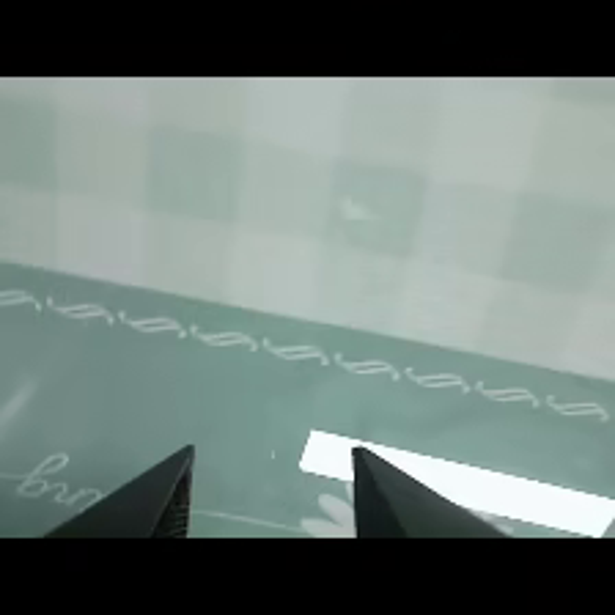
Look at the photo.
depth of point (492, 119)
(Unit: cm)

25.7

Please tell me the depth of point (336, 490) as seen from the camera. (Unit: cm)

35.0

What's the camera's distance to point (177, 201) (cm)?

27.9

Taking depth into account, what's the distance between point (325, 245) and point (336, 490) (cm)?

14.3

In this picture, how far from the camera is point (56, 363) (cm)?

32.0

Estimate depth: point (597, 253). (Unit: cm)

28.1

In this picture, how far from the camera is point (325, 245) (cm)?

28.4

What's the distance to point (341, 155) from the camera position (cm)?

26.6

